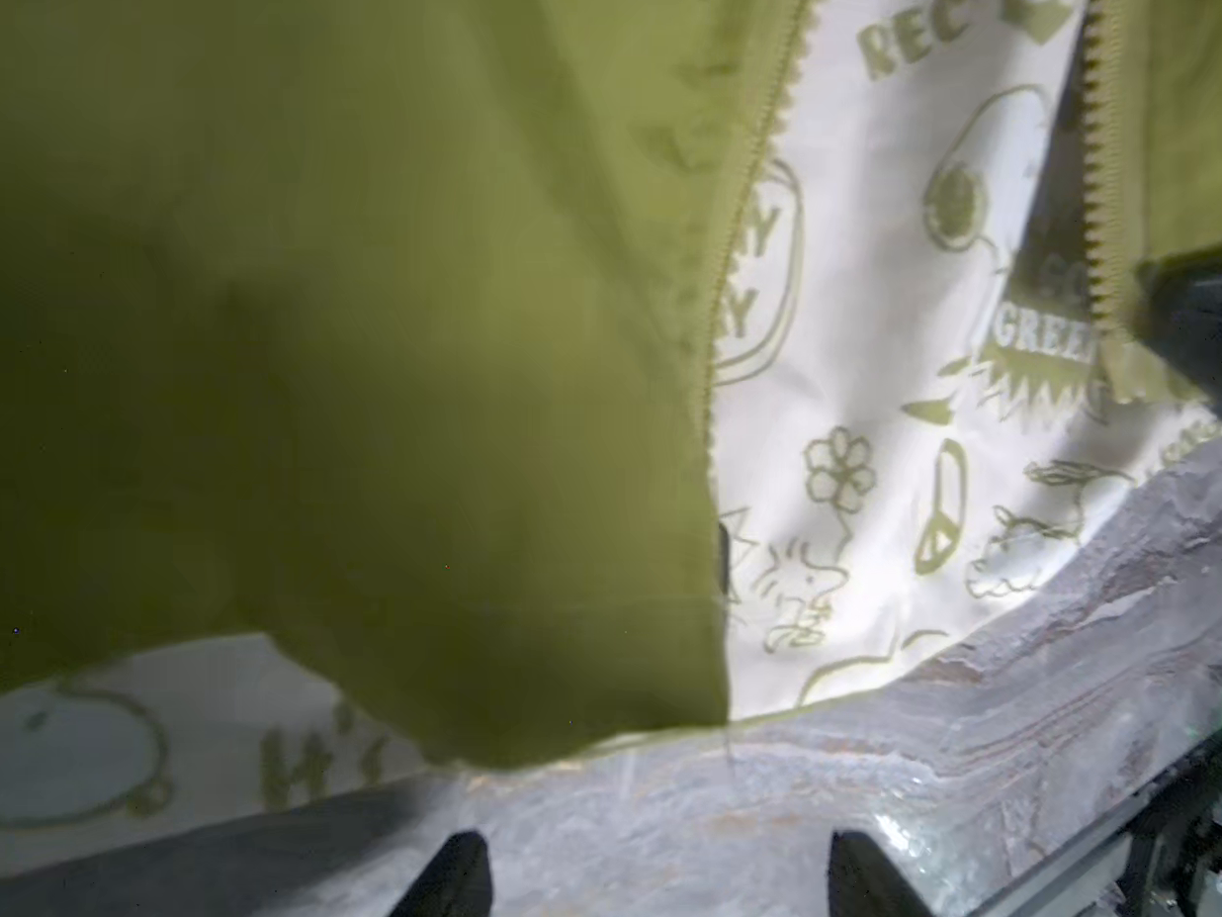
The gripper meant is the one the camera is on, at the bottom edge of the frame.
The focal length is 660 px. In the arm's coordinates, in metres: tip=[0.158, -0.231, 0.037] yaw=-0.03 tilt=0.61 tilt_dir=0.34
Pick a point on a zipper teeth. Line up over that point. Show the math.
Zipper teeth: at (761, 125)
Spot straight below the gripper: (568, 760)
Error right in the image ≈ 0.033 m
Error up in the image ≈ 0.098 m
Image right, in the arm's axes = (cos(yaw), sin(yaw)) = (cos(-0.03), sin(-0.03)) = (1.000, -0.030)
Image up, in the arm's axes = (-sin(yaw), cos(yaw)) = (0.030, 1.000)
Move = error right · image right + error up · image up = 0.033 · (1.000, -0.030) + 0.098 · (0.030, 1.000) = (0.036, 0.097) m
Goal = tip + move = (0.158, -0.231) + (0.036, 0.097) = (0.194, -0.134) m
Length of the move = √(0.036² + 0.097²) = 0.103 m
Already lined up (within 0.02 m)? 0.103 ≥ 0.02, so no
